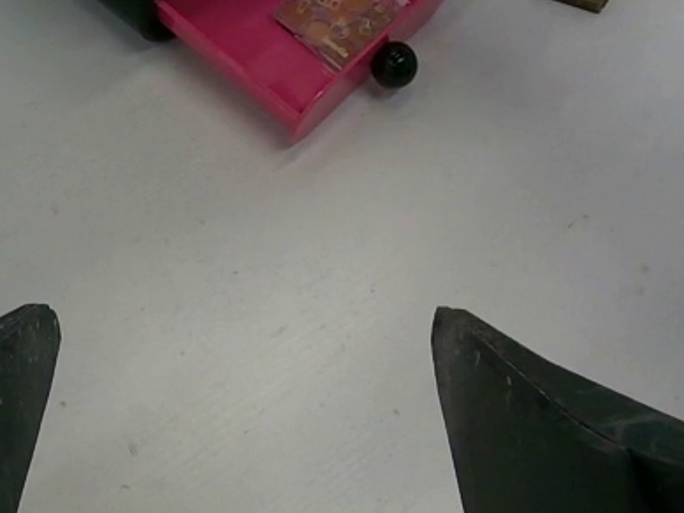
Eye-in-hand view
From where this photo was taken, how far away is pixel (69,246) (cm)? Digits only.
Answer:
39.2
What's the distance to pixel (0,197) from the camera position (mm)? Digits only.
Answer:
396
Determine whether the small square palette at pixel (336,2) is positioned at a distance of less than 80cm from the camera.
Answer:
yep
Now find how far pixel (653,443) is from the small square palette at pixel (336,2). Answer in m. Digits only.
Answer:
0.449
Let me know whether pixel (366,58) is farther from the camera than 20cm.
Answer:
yep
